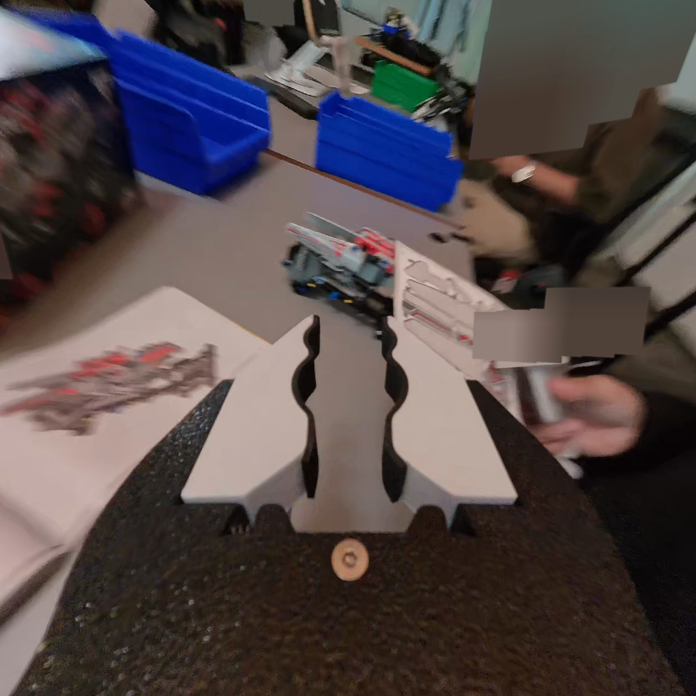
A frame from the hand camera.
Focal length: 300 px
How far back from the point at [131, 136] is the point at [674, 300] along the optical axis? -> 202 centimeters
Report the point-to-point distance between the point at [633, 567] and the point at [445, 441]. -> 26 centimeters
The point at [228, 45] closer than the point at [633, 567]? Reply YES or NO. -> NO
Tell me how far into the scene the point at [129, 494] sits, measured from the camera. -> 6 centimeters
